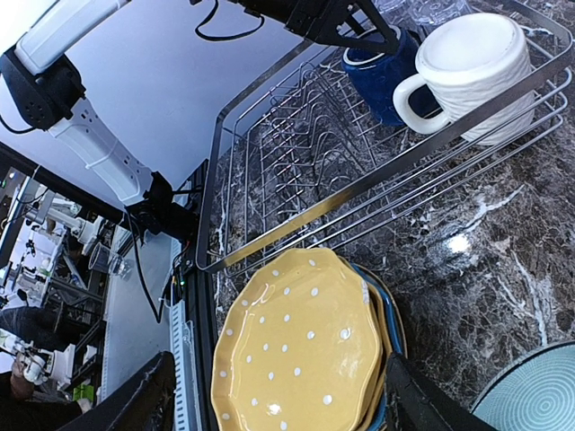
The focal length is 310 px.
(1) Which one's closer to my fingers, the dark navy mug @ (375, 74) or the yellow white-dotted plate @ (298, 359)?
Solution: The yellow white-dotted plate
(2) Does the dish rack @ (312, 174) lie closer than 60 centimetres to the tips of the claw?
Solution: Yes
